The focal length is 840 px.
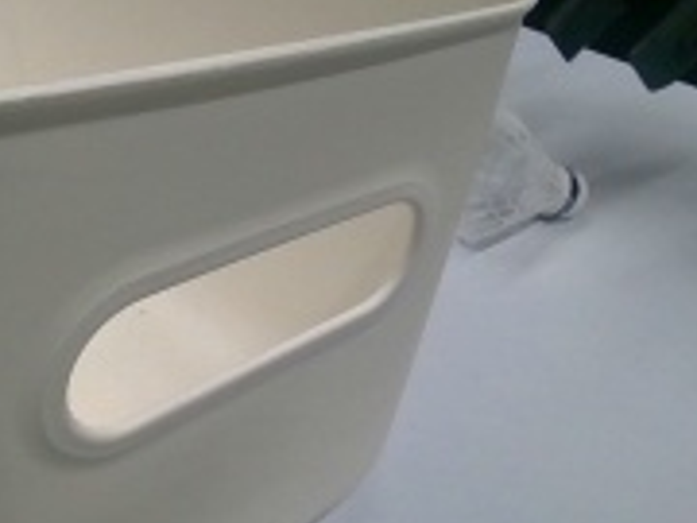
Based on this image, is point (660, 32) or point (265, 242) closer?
point (265, 242)

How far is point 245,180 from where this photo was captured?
0.137m

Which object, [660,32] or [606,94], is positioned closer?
[660,32]

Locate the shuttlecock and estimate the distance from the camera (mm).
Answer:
(513, 180), 474 mm

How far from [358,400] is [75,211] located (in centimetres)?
11.9

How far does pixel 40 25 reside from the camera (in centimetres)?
32.1

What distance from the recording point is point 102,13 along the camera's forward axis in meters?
0.297

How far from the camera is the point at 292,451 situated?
0.200m

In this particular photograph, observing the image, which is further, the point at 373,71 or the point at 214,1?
the point at 214,1

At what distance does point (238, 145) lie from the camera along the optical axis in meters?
0.131

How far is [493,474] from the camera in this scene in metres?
0.270

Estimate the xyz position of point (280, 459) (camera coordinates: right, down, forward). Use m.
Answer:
(-0.016, 0.047, 0.198)

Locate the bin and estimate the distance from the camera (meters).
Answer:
[133,230], 0.123 meters

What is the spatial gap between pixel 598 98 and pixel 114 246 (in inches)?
21.64

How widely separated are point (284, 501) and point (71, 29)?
0.199 metres

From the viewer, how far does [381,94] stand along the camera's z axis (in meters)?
0.153

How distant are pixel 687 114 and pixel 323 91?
54.0cm

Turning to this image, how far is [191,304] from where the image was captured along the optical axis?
0.302 meters

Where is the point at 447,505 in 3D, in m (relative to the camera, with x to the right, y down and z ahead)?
(0.029, 0.074, 0.253)
